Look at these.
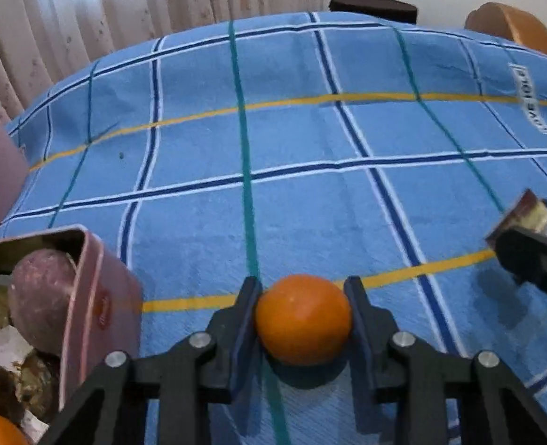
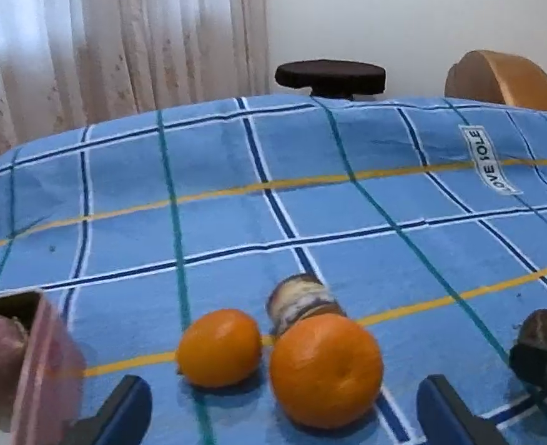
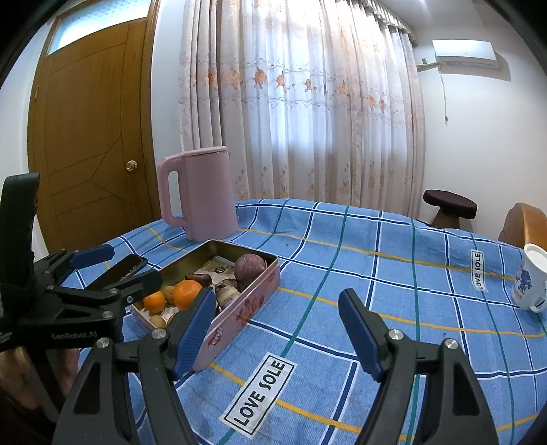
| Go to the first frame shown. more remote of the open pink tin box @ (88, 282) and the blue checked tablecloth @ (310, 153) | The blue checked tablecloth |
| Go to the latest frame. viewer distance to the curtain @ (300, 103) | 111 centimetres |
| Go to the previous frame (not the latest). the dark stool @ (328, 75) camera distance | 187 centimetres |
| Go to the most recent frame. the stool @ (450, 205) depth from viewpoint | 139 centimetres |
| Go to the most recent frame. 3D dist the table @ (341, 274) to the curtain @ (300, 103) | 118 centimetres |
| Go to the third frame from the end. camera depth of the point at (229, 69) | 22 centimetres |
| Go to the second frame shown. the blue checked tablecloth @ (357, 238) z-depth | 26 centimetres |
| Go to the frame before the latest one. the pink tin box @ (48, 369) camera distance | 13 centimetres |
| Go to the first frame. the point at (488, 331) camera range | 10 centimetres |
